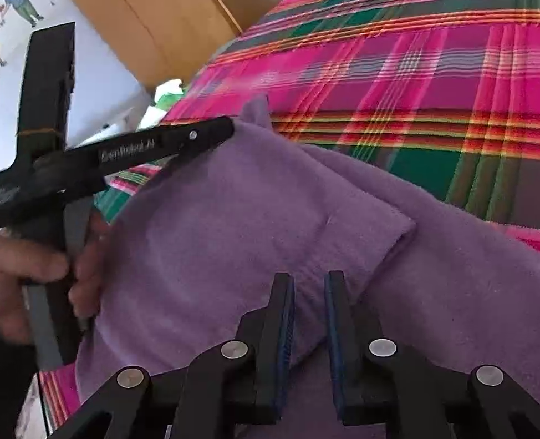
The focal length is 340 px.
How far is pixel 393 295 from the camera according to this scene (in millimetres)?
112

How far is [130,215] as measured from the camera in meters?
0.233

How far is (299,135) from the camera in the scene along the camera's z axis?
227 mm

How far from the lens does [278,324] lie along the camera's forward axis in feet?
0.301

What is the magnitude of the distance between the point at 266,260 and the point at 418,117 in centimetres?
11.6

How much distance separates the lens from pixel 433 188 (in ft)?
0.467

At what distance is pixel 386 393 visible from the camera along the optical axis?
0.067 metres

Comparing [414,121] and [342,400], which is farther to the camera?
[414,121]

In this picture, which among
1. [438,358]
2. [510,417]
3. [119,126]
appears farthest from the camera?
[119,126]

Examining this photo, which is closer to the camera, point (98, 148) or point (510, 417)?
point (510, 417)

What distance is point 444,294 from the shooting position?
100 mm

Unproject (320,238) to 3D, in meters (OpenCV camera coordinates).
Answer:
(0.020, 0.007, 0.134)

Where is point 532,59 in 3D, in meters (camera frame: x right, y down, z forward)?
(0.155, -0.094, 0.143)

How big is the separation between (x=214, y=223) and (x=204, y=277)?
1.20 inches

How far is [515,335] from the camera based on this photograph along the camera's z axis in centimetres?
7.7

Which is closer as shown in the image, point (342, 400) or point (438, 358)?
point (342, 400)

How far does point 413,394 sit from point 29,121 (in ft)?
0.685

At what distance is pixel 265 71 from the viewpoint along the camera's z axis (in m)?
0.330

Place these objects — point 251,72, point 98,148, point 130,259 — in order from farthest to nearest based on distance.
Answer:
point 251,72
point 130,259
point 98,148

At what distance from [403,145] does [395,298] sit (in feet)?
0.302

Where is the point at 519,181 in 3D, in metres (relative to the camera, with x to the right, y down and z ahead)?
(0.105, -0.014, 0.117)

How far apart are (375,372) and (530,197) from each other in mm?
100

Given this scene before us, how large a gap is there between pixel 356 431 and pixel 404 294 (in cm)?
5.1
